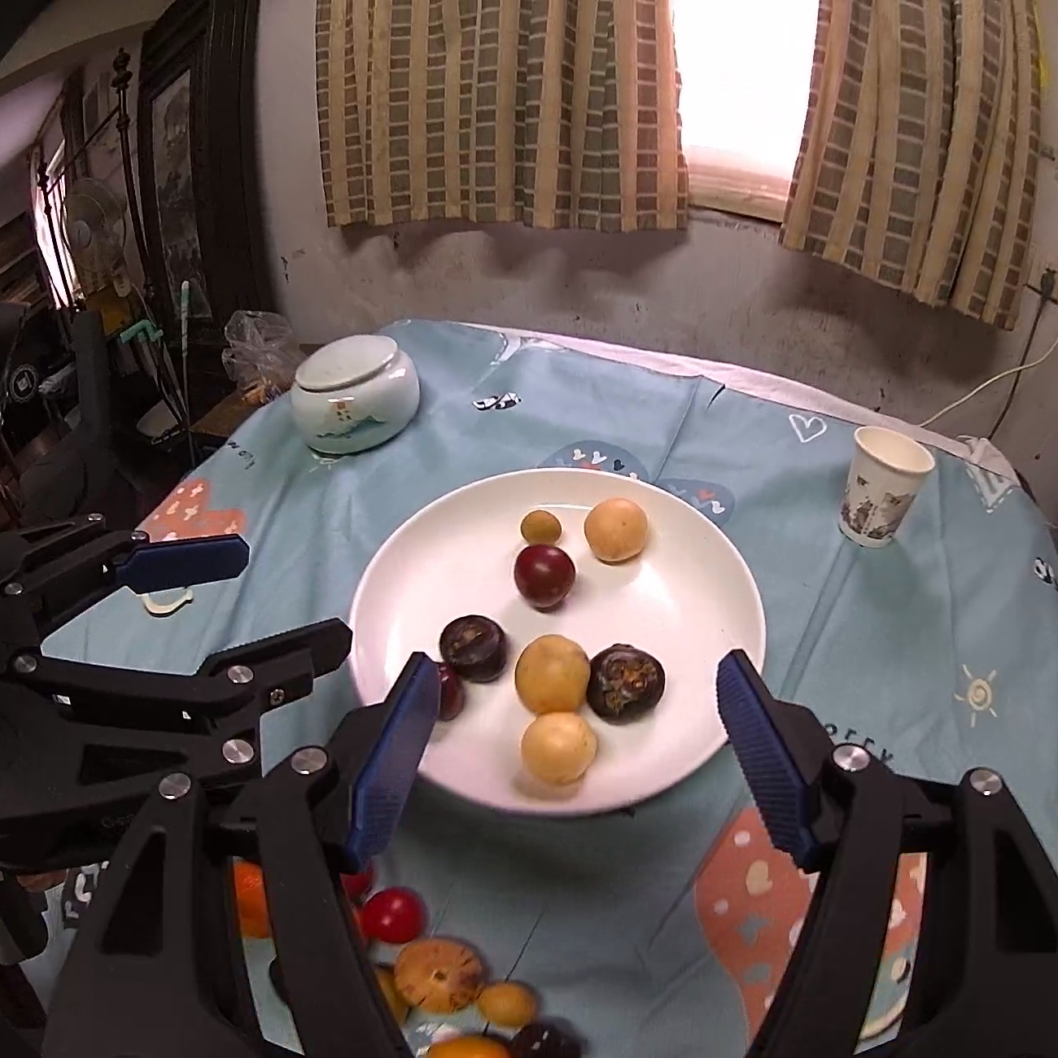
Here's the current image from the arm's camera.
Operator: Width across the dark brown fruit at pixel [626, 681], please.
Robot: 4.2 centimetres.
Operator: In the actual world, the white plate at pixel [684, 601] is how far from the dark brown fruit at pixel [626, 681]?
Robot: 8.9 centimetres.
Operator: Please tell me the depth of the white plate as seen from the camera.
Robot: 32.9 centimetres.
